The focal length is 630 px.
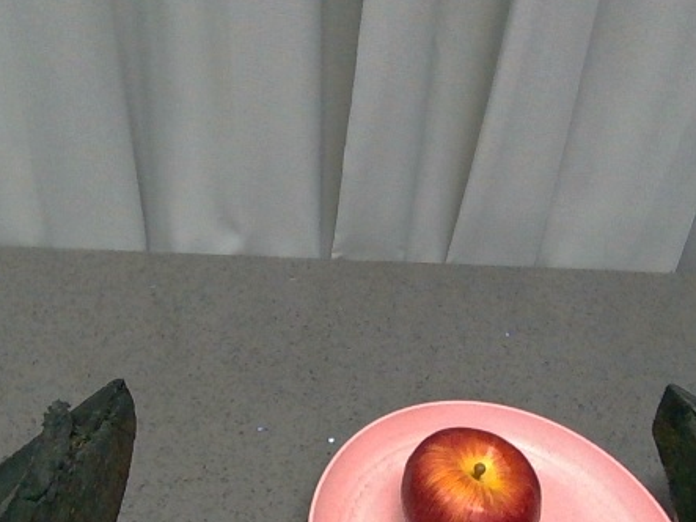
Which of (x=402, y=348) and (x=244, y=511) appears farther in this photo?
(x=402, y=348)

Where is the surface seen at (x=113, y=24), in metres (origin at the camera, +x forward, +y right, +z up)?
(0.561, -0.209, 0.211)

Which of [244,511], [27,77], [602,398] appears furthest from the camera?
[27,77]

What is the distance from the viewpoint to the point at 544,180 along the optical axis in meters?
0.643

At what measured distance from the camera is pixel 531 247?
69.0 centimetres

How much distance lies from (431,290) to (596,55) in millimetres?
270

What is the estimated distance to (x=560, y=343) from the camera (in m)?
0.587

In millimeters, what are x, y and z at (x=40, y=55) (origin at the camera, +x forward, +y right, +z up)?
(563, -278, 185)

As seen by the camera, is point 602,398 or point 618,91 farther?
point 618,91

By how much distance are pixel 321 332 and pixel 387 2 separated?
29.3cm

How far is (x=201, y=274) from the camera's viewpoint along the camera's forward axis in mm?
645

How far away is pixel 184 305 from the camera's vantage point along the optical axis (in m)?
0.594

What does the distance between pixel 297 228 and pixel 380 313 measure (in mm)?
136

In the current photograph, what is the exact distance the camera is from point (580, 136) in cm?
63.3

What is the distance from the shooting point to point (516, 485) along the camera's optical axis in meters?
0.346

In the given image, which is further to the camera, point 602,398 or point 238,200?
point 238,200

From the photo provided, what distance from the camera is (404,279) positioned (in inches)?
26.08

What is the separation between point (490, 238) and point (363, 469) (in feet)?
1.120

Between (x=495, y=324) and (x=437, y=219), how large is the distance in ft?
0.442

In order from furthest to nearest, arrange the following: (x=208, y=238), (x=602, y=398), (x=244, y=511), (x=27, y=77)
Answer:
(x=208, y=238) > (x=27, y=77) > (x=602, y=398) > (x=244, y=511)

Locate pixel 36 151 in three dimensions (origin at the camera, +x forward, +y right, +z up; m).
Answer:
(0.610, -0.306, 0.107)

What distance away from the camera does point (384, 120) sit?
1.969 feet

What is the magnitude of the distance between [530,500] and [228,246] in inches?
17.31
